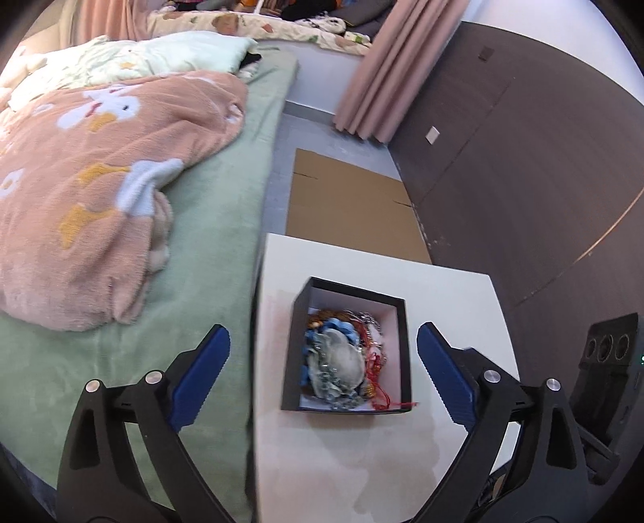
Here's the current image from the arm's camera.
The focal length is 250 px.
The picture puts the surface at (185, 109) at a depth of 31.2 centimetres.
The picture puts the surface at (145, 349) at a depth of 18.0 centimetres.
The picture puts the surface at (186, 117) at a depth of 32.1 centimetres.
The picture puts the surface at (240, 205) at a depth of 32.8 centimetres.
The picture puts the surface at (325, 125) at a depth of 157.8 centimetres.
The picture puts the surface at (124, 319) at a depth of 17.9 centimetres.
